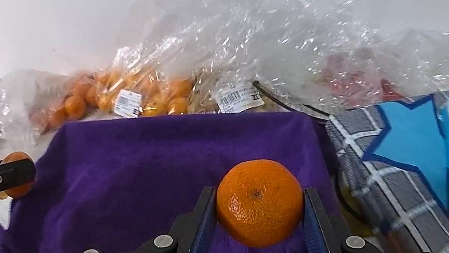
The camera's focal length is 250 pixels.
Ignore everything else; how wide is the large orange @ column 259, row 200? Roughly is fine.
Answer:
4 cm
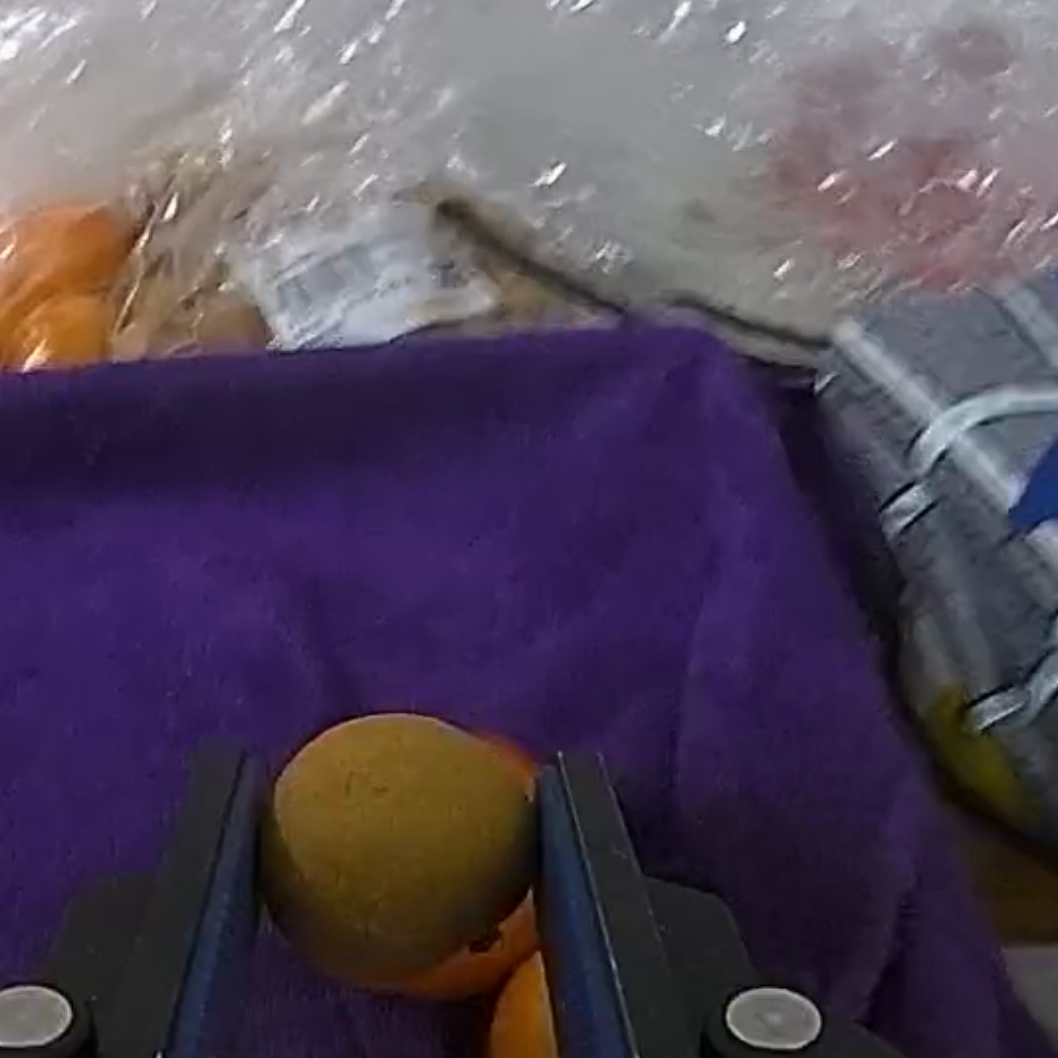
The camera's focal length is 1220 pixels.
Ignore everything else; how wide is the yellow-green round fruit? Roughly is fine.
Answer:
3 cm
